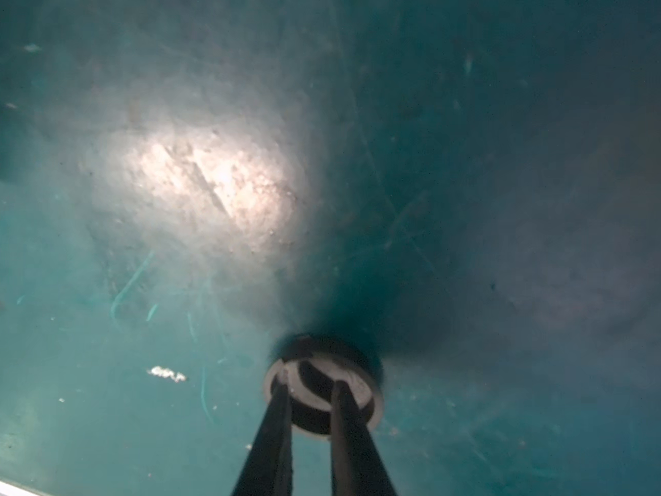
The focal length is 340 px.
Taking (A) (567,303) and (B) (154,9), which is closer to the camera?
(B) (154,9)

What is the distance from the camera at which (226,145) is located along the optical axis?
0.080 meters

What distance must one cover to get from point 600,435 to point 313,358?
88mm

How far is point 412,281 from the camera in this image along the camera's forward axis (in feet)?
0.309

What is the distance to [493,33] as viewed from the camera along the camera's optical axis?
0.217 feet

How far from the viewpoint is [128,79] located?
0.074 meters

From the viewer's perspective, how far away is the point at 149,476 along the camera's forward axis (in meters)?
0.156

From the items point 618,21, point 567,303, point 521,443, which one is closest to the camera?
point 618,21

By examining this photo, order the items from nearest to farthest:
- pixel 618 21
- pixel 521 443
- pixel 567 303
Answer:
pixel 618 21 < pixel 567 303 < pixel 521 443

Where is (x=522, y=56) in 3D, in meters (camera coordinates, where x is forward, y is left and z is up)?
(0.068, -0.037, 0.035)

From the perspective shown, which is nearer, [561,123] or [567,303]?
[561,123]

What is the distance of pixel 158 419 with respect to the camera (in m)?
0.135

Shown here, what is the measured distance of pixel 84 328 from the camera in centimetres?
11.6

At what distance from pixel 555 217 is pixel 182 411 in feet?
0.440

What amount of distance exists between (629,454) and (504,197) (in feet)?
0.299

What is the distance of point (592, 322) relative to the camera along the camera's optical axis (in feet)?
0.313

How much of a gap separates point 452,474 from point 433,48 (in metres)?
0.129

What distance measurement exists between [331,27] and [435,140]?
0.031 metres

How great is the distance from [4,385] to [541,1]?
0.213 metres

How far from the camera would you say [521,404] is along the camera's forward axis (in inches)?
4.40

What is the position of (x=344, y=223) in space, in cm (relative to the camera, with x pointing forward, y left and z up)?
(8.8, -0.3, 0.6)

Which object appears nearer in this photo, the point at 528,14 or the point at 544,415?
the point at 528,14

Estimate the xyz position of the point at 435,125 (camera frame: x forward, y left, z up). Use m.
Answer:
(0.075, -0.022, 0.025)
